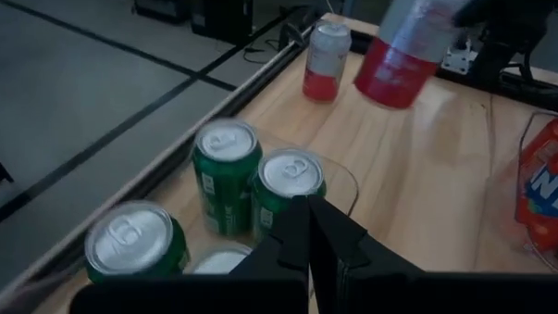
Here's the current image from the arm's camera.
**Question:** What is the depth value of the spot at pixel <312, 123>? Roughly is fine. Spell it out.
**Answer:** Forty-nine centimetres

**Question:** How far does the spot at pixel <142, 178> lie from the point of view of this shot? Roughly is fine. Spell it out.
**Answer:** Thirty-seven centimetres

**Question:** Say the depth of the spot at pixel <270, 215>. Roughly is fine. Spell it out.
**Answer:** Twenty-four centimetres

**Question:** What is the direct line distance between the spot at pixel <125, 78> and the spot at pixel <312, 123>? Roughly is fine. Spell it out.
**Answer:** One hundred ninety-three centimetres

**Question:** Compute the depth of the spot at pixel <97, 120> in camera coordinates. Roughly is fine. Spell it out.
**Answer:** One hundred seventy centimetres

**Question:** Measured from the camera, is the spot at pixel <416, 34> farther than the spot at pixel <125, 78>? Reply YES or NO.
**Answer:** NO

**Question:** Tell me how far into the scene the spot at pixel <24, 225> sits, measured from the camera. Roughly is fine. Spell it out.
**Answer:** One hundred twenty-three centimetres

